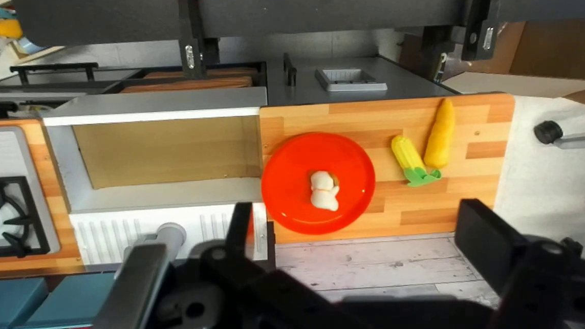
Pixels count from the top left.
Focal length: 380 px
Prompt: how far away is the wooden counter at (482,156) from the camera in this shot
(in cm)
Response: 61.5 centimetres

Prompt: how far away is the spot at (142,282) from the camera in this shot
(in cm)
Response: 9.4 centimetres

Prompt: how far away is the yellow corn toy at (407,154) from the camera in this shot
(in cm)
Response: 57.5 centimetres

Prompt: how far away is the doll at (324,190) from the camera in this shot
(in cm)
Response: 58.5 centimetres

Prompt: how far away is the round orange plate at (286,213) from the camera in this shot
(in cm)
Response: 63.8 centimetres

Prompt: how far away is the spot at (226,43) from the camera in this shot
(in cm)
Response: 110.1 centimetres

